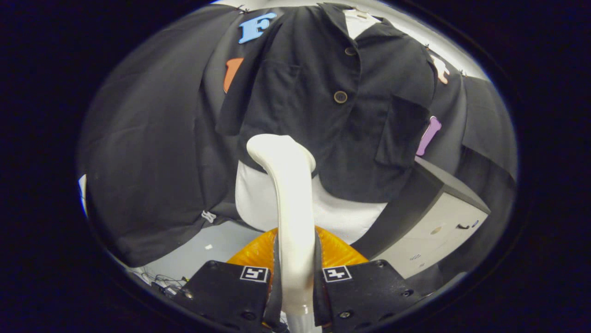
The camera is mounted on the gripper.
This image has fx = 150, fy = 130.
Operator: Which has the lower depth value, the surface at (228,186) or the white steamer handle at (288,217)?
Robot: the white steamer handle at (288,217)
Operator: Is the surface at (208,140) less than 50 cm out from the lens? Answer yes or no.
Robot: no
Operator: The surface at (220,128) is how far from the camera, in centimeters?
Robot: about 27.7 cm
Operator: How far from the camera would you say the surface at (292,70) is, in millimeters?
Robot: about 204 mm
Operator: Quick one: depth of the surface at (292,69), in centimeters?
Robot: about 20.4 cm
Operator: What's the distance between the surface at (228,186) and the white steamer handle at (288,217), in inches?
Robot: about 47.8 in
